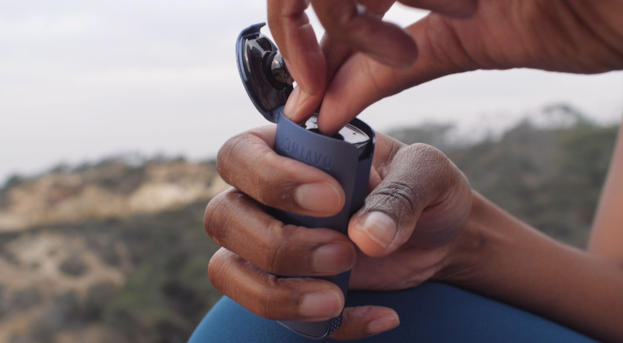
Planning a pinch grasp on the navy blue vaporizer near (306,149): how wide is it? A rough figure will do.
about 3 cm

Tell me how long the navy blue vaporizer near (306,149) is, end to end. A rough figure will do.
about 11 cm

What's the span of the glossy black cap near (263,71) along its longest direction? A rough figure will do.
about 4 cm

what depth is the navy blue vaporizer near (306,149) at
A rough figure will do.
about 21 cm

